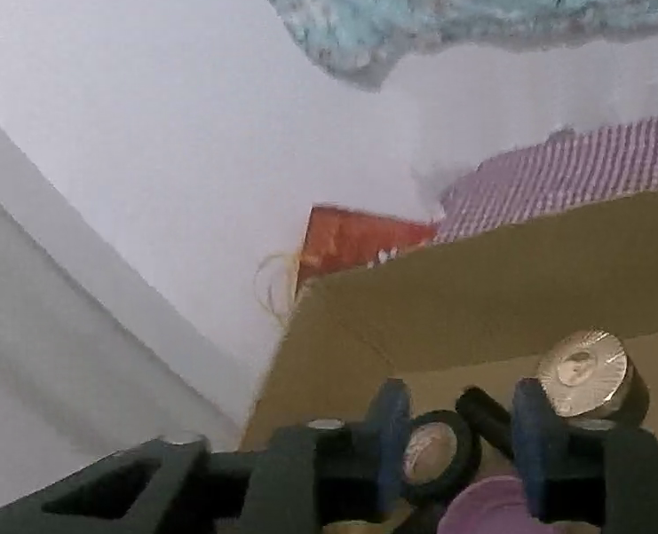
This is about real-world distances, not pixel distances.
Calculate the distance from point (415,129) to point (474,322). From point (415,129) to point (474,322) it is 85.8cm.
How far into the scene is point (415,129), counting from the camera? Point (415,129) is at a depth of 120.5cm.
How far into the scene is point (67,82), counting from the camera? From the viewpoint of this photo, point (67,82) is 79.4cm away.
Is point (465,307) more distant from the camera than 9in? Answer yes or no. Yes
